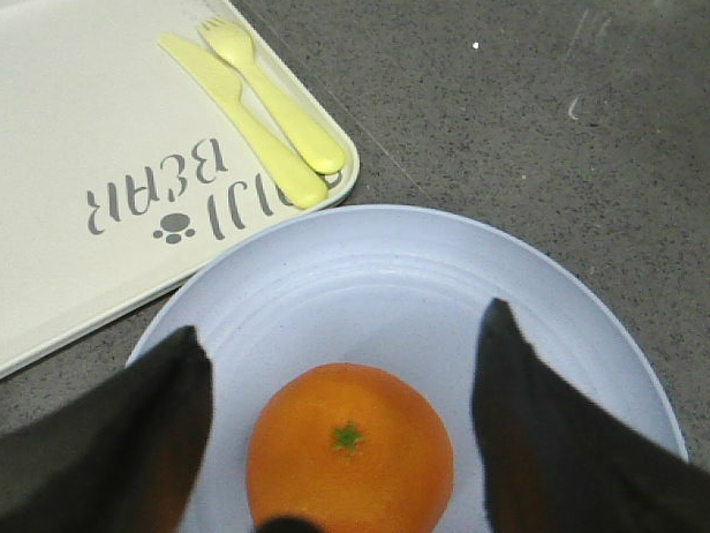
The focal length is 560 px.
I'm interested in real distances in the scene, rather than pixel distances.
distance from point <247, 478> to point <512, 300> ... 14.7 centimeters
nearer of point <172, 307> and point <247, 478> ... Point <247, 478>
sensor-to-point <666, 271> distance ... 30.2 centimeters
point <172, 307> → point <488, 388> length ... 17.0 centimeters
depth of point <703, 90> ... 37.4 centimeters
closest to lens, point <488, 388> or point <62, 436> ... Point <62, 436>
